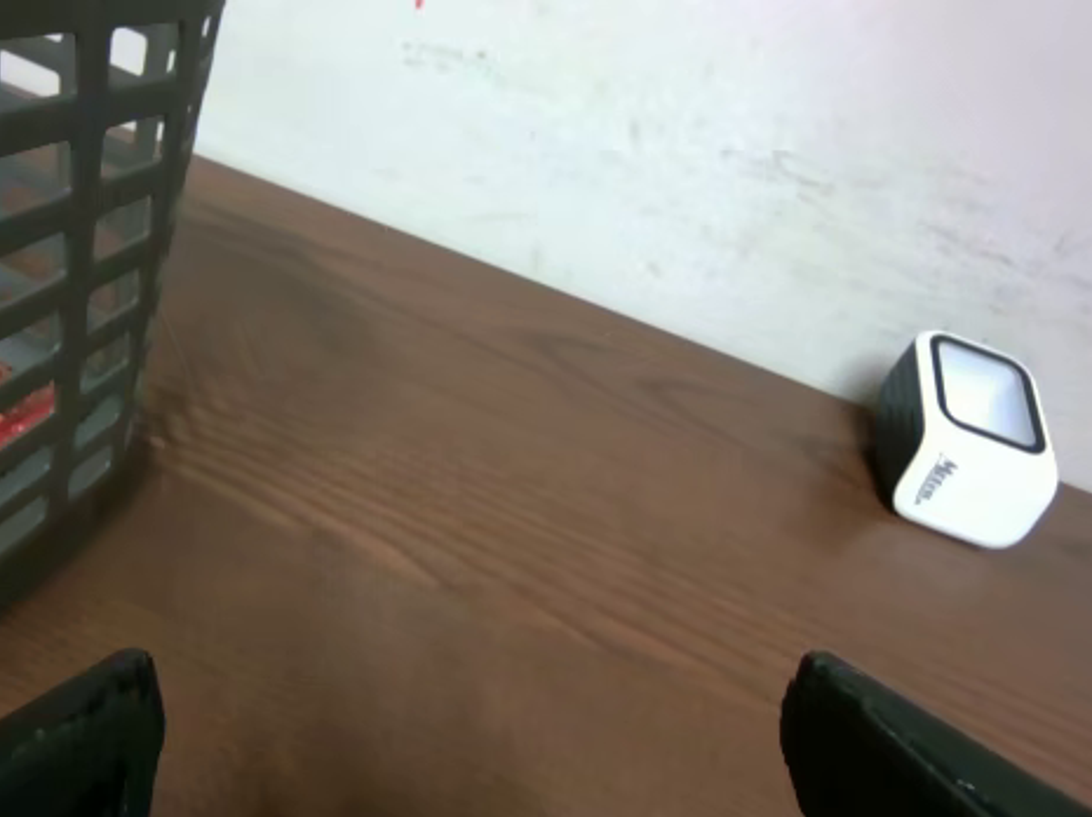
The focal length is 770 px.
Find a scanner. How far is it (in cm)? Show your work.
Location: (966, 440)
Edge pixels: (872, 404), (1057, 478)
Span in pixels = √((1057 − 872)² + (478 − 404)²) = 199 px
Actual span ≈ 12.4 cm
Distance = focal length × actual span ÷ span in pixels = 770 × 12.4 ÷ 199 = 48.0 cm
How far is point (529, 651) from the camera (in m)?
0.315
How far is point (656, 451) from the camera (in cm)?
46.3
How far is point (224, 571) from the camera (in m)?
0.302
